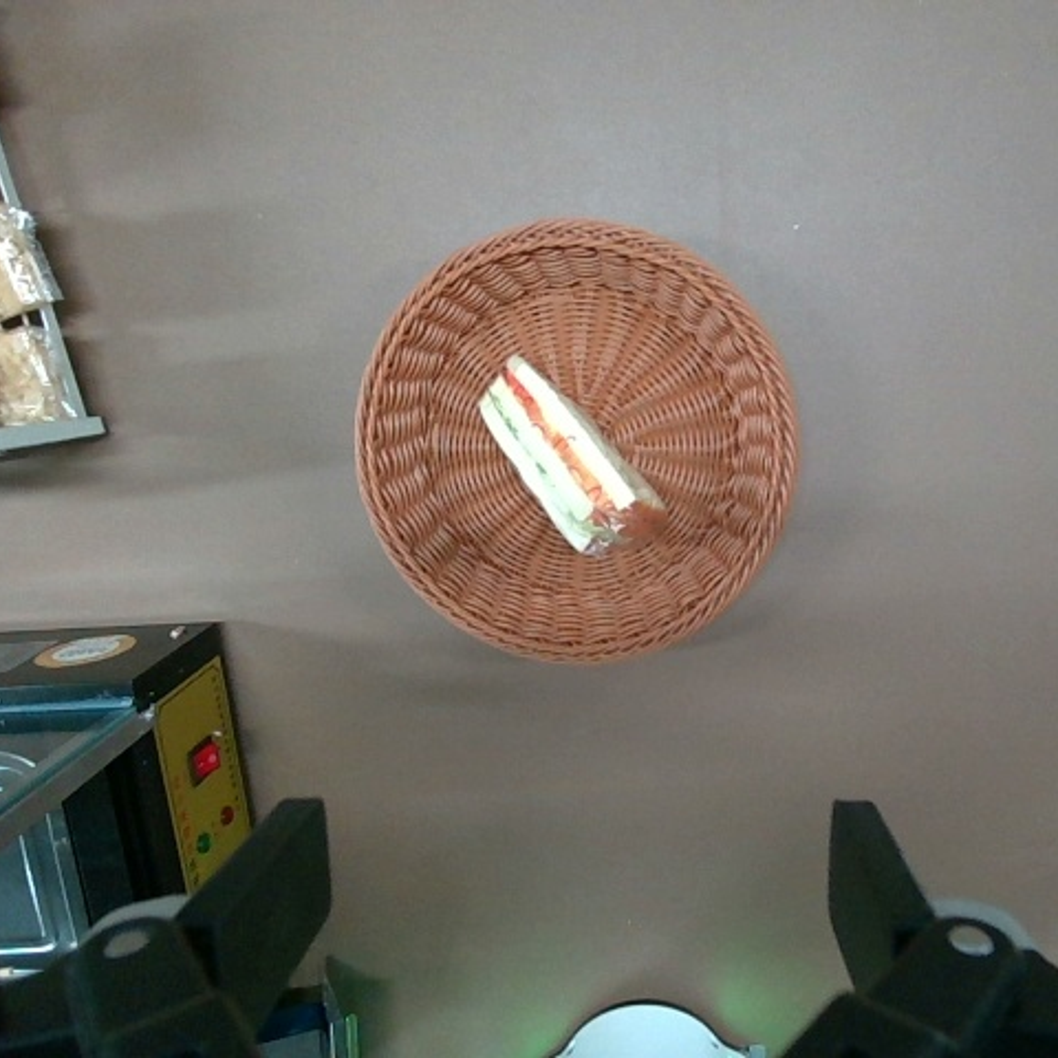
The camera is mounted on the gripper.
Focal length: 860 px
| the round reddish-brown woven wicker basket seen at 717,333 real width | 292 mm. |
